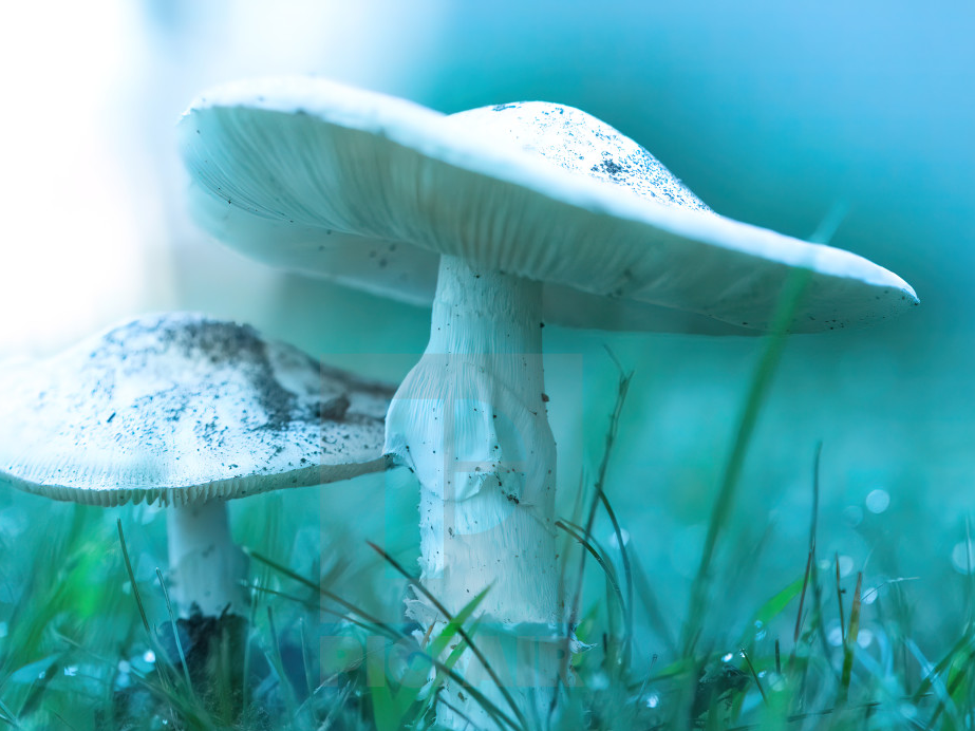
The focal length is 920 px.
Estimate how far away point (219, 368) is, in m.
0.15
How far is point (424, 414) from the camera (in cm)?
13.8
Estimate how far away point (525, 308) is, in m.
0.14
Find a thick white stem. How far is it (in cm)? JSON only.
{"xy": [485, 481], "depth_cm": 13.4}
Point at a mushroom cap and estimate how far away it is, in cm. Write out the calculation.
Location: (499, 213)
Edges: (185, 142), (913, 302)
Size in the image = sqrt((913 - 185)**2 + (302 - 142)**2) = 745 px
Physical size ~ 9.1 cm
Distance from the camera = focal length * physical size / size in the image = 920 * 9.1 / 745 = 11.2 cm
